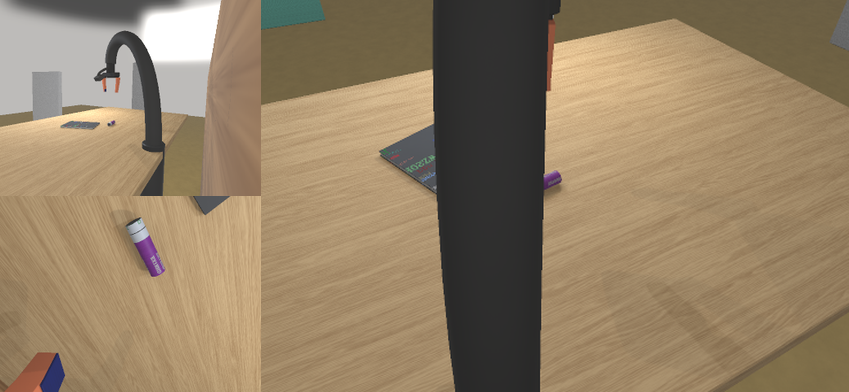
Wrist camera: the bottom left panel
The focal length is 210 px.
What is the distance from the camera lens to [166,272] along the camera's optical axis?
0.940 ft

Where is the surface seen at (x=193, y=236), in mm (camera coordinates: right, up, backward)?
(79, 70, -260)

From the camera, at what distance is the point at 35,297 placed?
32.4cm

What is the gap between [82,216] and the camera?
261 millimetres

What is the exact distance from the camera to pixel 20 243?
0.932 feet

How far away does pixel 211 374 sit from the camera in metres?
0.383

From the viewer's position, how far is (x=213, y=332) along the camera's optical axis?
332 mm

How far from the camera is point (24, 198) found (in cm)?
25.7

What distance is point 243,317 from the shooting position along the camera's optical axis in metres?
0.313

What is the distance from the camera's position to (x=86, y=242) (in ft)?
0.905
